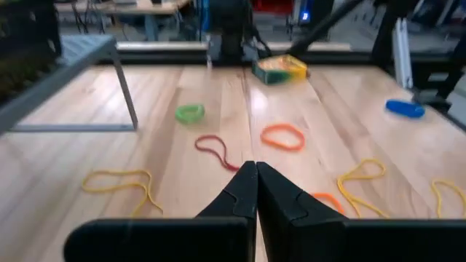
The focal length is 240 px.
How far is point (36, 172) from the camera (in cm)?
28.8
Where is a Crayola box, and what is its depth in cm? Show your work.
Location: (279, 69)
Edge pixels: (254, 73), (306, 65)
Apparent span = √((306 − 254)² + (73 − 65)²) = 53 px
Physical span ≈ 11.1 cm
Depth = focal length × physical span ÷ apparent span = 240 × 11.1 ÷ 53 = 50.3 cm
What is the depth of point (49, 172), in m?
0.288
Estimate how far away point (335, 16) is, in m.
0.515
